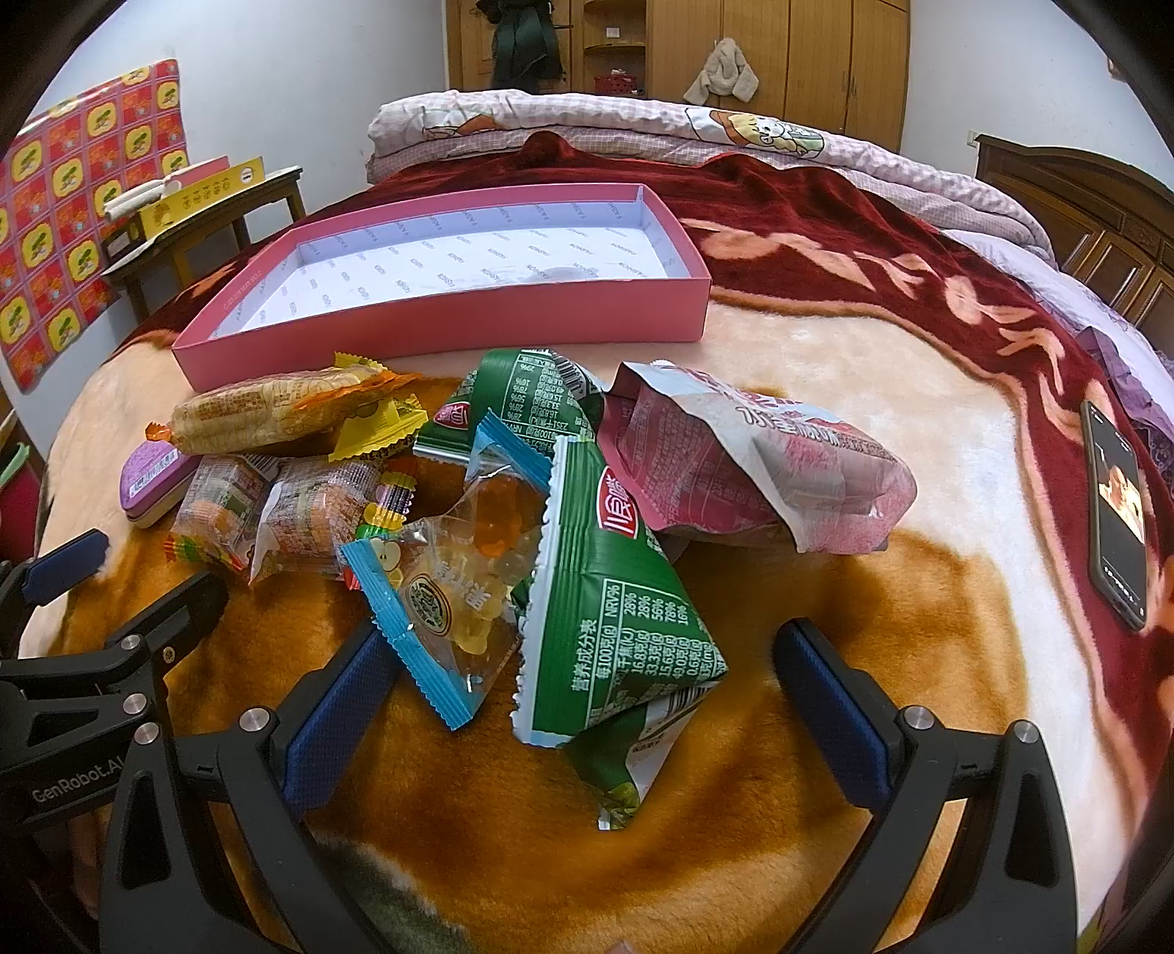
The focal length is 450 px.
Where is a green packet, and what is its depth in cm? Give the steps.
Pixel: (536, 389)
Opposite edges: (437, 410), (602, 395)
Size in the image = sqrt((602 - 437)**2 + (410 - 395)**2) = 166 px
Physical size ~ 4.6 cm
Distance = focal length * physical size / size in the image = 450 * 4.6 / 166 = 12.5 cm
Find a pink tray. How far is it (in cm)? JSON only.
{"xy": [585, 263], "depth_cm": 24.1}
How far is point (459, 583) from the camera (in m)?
0.094
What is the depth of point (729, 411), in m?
0.080
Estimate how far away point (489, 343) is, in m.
0.185
